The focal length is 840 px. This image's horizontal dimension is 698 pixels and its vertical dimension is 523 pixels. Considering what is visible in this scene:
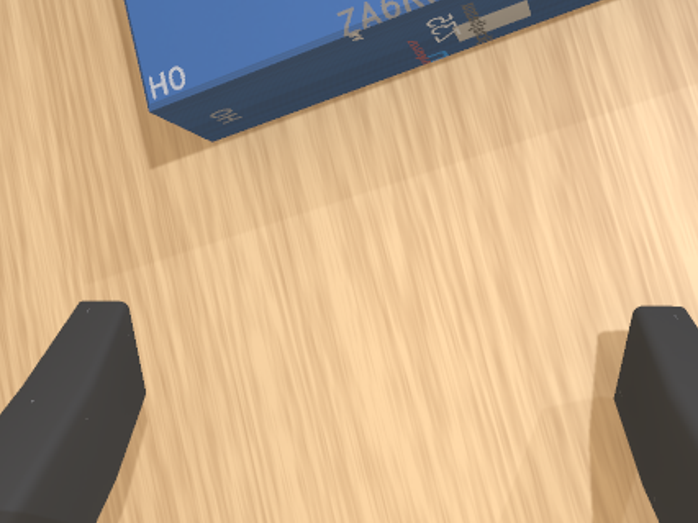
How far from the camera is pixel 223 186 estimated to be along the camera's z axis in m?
0.151

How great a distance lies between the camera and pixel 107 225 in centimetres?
15.8

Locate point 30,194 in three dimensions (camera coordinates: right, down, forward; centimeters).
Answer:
(-6.2, -1.3, 16.4)

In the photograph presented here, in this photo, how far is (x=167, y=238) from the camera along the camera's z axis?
0.154m

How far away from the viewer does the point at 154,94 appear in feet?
0.428

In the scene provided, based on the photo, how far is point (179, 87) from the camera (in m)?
0.129

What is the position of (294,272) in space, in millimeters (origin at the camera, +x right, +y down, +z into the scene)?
(-10, 2, 146)

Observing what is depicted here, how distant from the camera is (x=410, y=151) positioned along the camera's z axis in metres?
0.141

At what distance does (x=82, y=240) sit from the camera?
6.28 inches

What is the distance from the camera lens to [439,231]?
0.138 m

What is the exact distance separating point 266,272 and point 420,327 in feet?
0.096

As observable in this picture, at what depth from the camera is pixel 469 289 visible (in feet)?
0.446

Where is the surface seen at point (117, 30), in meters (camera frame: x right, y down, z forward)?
(-0.044, -0.044, 0.161)

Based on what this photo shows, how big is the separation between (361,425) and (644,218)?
0.056 m

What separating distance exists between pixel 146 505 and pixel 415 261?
0.065 metres

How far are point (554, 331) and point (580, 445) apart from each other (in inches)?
0.70
